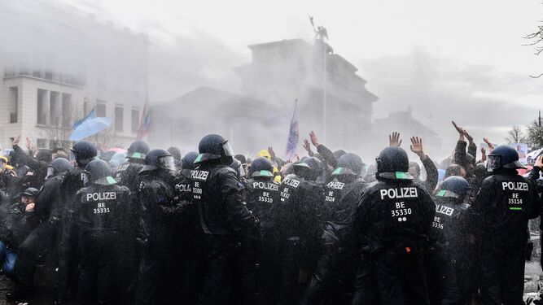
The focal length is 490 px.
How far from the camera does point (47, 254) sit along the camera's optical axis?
700 centimetres

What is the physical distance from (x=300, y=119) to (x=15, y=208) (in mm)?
27095

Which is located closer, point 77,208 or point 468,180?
point 77,208

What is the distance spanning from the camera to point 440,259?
4500mm

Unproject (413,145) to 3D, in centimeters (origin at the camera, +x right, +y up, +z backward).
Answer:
(188, 10, -639)

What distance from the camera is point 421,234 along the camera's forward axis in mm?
4059

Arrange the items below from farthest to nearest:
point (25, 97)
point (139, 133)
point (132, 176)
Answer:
point (25, 97) > point (139, 133) > point (132, 176)

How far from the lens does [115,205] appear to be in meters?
5.52

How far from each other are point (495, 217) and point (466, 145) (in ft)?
6.13

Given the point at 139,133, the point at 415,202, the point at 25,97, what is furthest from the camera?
the point at 25,97

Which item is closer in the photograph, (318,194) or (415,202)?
(415,202)

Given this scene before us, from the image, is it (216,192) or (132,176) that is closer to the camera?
(216,192)

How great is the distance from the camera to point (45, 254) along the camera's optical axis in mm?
6684

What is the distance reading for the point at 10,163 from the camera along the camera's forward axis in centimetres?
979

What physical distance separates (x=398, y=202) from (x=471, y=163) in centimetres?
370

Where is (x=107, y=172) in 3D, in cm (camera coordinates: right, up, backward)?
(-190, -23, -559)

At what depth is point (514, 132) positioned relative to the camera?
138 feet

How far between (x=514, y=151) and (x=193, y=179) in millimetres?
3496

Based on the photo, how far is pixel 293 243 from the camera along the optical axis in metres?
5.89

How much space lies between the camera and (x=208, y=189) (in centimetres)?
480

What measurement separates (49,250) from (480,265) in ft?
17.6

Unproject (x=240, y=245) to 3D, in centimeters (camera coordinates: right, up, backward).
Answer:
(-30, -91, -476)

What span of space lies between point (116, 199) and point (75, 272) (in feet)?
4.18
